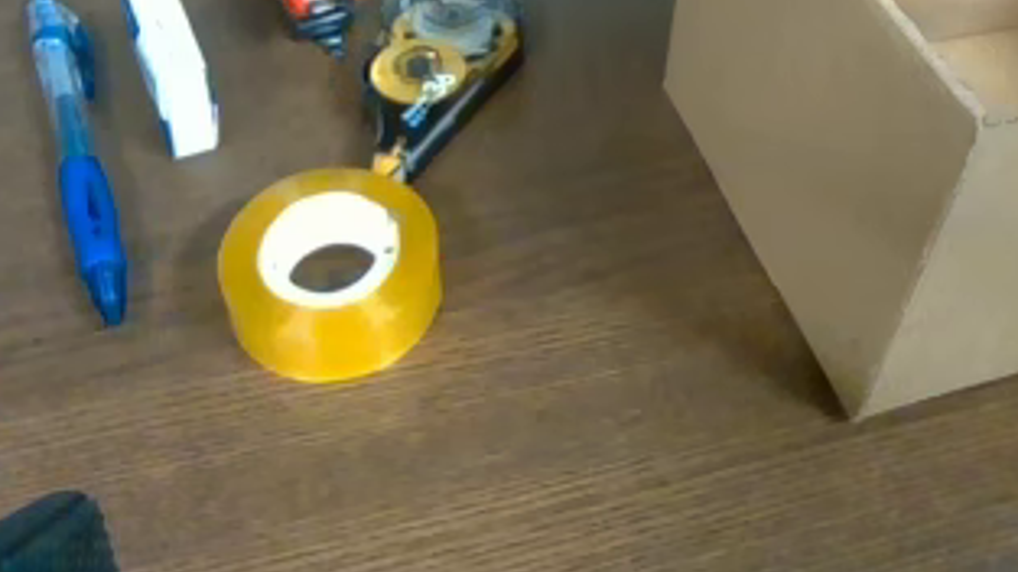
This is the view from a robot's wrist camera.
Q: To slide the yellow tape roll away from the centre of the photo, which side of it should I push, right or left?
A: right
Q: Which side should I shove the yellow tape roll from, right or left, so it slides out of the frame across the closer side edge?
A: right
